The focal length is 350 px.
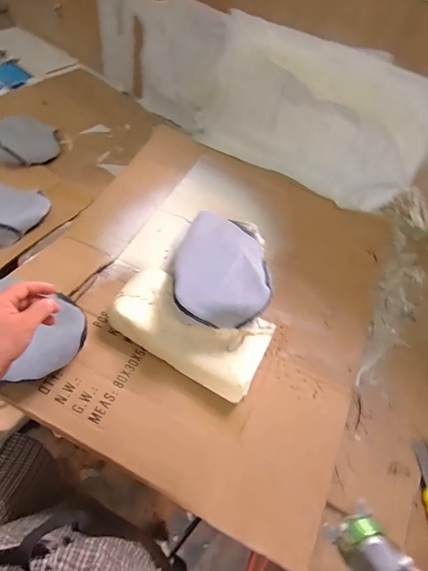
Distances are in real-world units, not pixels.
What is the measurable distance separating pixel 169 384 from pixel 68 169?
769mm

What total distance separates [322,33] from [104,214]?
65.5cm

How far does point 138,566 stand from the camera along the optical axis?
463 millimetres

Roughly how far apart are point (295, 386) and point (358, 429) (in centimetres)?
12.9

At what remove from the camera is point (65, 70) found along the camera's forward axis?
1325 mm

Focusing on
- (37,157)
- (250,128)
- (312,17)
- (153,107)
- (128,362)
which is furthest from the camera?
(153,107)

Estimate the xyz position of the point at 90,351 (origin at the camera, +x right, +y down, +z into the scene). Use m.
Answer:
(-0.226, 0.122, 0.635)

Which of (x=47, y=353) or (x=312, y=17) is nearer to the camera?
(x=47, y=353)

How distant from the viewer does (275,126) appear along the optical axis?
37.64 inches

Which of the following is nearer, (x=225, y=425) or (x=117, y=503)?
(x=225, y=425)

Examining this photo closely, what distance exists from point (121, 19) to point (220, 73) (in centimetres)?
46.7

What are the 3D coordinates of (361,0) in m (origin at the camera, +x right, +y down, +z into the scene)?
(0.307, -0.593, 0.722)

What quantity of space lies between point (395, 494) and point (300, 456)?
6.33 inches

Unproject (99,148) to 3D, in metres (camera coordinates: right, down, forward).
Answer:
(-0.374, -0.450, 1.135)

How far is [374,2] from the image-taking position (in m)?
0.713

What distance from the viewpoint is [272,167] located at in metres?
1.009

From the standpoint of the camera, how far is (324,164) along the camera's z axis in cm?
93.4

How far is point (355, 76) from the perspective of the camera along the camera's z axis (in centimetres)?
79.0

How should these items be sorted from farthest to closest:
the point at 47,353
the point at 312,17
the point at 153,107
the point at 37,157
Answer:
the point at 153,107 → the point at 37,157 → the point at 312,17 → the point at 47,353

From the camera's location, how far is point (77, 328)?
58.9 cm

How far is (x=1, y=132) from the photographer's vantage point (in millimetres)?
1014

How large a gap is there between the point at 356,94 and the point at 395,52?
10.1 cm

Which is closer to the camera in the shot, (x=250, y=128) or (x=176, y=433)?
(x=176, y=433)
